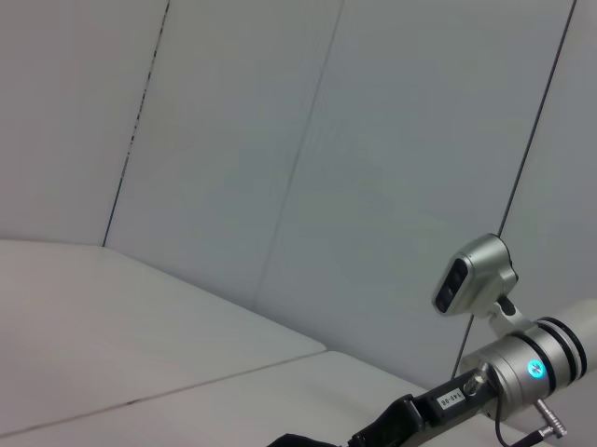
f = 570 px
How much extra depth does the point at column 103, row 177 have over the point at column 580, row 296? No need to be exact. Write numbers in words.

thirty-three centimetres

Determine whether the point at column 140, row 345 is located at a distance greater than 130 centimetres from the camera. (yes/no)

no

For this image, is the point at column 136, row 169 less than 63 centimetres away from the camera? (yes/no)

no

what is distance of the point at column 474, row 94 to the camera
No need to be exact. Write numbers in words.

eighty-four centimetres

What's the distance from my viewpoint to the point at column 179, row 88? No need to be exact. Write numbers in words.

one hundred nine centimetres

